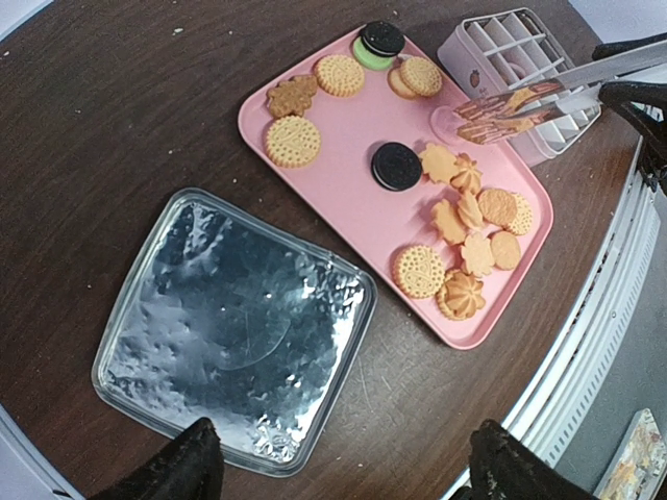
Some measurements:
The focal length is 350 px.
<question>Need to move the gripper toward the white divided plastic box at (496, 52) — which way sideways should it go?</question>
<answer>Right.</answer>
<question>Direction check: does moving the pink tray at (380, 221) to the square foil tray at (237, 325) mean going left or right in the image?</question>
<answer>Left.</answer>
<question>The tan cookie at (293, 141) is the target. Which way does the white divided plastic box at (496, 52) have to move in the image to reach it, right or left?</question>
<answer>Left.</answer>
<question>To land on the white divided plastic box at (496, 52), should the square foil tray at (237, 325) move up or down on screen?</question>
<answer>Up.</answer>
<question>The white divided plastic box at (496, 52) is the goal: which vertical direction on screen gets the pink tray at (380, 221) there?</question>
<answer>Up.</answer>
